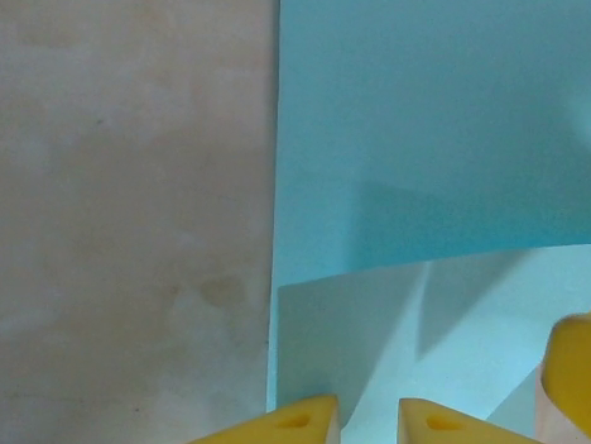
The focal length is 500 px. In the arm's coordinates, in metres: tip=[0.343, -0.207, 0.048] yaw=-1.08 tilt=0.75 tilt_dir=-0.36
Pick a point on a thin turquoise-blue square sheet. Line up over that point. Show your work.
Thin turquoise-blue square sheet: pixel (472, 81)
Spot straight below the gripper: (325, 399)
Error right in the picture ≈ 0.058 m
Error up in the picture ≈ 0.083 m
Picture right, in the arm's axes = (cos(yaw), sin(yaw)) = (cos(-1.08), sin(-1.08)) = (0.471, -0.882)
Picture up, in the arm's axes = (-sin(yaw), cos(yaw)) = (0.882, 0.471)
Move = error right × picture right + error up × picture up = 0.058 × (0.471, -0.882) + 0.083 × (0.882, 0.471) = (0.101, -0.012) m
New position = tip + move = (0.343, -0.207) + (0.101, -0.012) = (0.444, -0.219) m
Length of the move = √(0.101² + (-0.012)²) = 0.102 m
Lined up to begin with (within 0.02 m)? 0.102 ≥ 0.02, so no
